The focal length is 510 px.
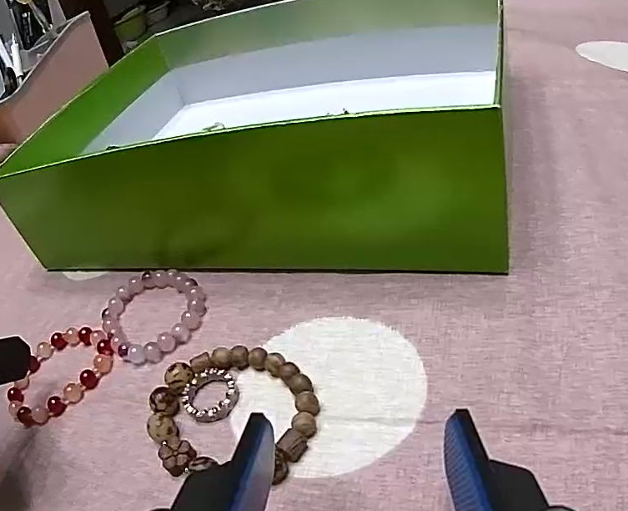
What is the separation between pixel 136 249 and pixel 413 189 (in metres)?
0.148

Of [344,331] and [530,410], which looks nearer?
[530,410]

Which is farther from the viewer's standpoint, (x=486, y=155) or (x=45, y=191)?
(x=45, y=191)

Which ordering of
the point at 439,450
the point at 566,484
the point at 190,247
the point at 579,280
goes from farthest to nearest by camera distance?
1. the point at 190,247
2. the point at 579,280
3. the point at 439,450
4. the point at 566,484

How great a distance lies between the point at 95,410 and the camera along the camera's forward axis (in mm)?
202

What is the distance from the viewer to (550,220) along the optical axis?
0.213 m

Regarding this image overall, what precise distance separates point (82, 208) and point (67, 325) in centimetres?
6.3

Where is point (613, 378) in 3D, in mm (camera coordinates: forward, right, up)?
(148, 100, -40)

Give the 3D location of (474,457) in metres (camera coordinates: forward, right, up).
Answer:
(0.095, 0.032, -0.041)

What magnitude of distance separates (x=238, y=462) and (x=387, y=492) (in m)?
0.067

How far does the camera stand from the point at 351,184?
187 millimetres

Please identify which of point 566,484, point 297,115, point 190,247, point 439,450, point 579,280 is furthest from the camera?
point 297,115

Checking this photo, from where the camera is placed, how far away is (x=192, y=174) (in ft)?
0.676

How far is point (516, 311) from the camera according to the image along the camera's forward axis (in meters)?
0.181

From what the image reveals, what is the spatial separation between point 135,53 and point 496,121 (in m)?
0.321

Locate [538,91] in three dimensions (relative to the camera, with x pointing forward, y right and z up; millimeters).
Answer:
(306, 146, 111)

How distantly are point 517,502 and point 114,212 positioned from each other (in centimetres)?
21.8

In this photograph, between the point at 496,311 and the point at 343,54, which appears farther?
the point at 343,54

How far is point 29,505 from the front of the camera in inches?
6.75

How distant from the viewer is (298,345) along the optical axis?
0.199 m

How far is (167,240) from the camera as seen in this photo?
0.242 meters

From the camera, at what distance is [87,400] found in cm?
20.8

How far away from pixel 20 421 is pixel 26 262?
149 millimetres
